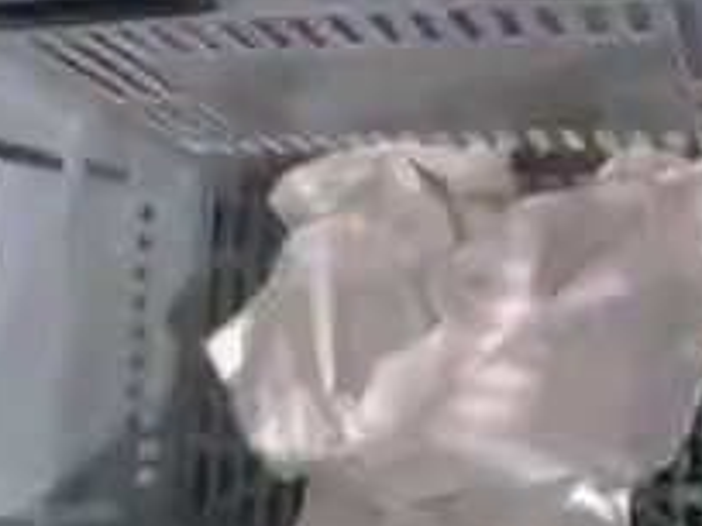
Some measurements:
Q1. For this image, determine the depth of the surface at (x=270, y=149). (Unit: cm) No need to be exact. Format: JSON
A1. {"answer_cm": 64}

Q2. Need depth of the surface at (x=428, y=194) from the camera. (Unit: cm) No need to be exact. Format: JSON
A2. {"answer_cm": 59}

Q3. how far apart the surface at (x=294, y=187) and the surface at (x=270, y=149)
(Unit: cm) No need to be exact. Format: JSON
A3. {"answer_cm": 4}

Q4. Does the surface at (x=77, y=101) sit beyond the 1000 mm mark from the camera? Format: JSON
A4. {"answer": false}

